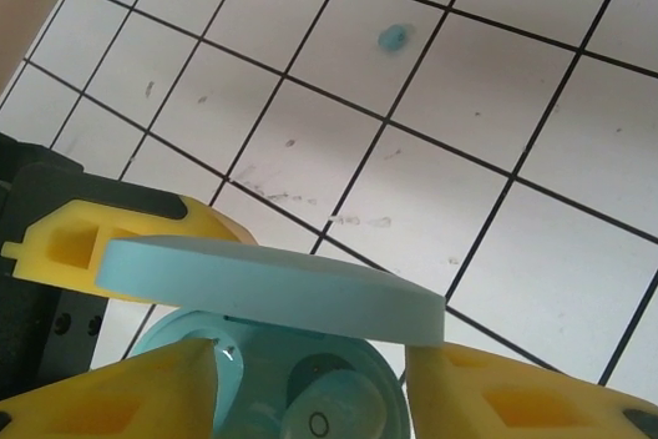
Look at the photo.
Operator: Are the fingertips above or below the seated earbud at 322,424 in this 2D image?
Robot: above
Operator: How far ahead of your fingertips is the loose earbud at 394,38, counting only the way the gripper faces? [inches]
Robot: ~12.7 in
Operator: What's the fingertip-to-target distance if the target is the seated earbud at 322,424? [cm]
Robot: ~1.1 cm
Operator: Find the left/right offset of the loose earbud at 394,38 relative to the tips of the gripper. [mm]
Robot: 68 mm right
